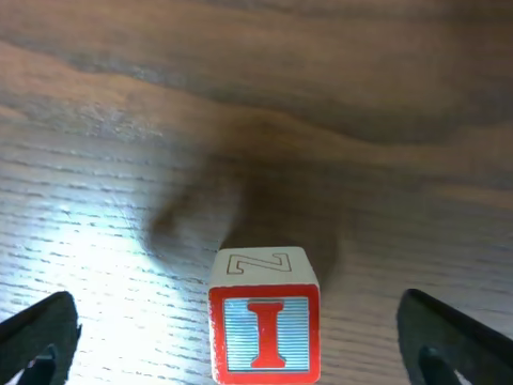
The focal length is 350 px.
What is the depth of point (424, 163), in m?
0.114
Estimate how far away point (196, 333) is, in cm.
12.7
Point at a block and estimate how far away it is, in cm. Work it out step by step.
Location: (264, 294)
Endpoints: (210, 316), (319, 314)
Size in the image = sqrt((319 - 210)^2 + (316 - 314)^2) = 109 px
Real size ≈ 2.9 cm
Depth = focal length * real size / size in the image = 350 * 2.9 / 109 = 9.3 cm
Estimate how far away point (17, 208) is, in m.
0.123
